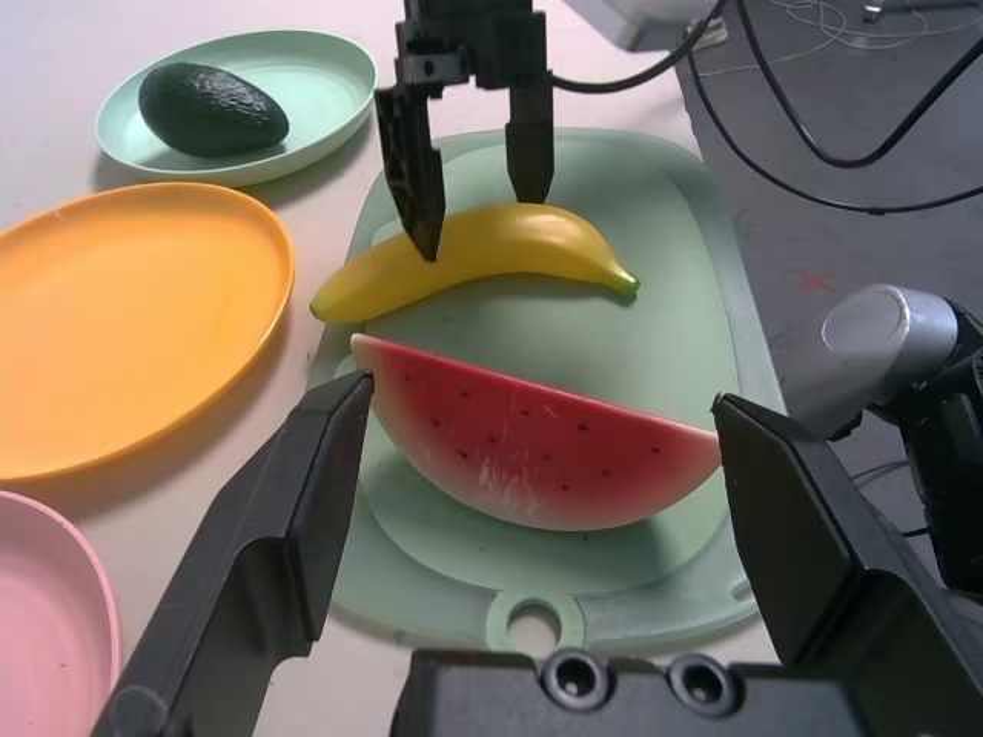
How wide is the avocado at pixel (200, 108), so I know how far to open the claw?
about 53 mm
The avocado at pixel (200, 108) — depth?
about 361 mm
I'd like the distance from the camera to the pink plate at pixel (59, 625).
about 210 mm
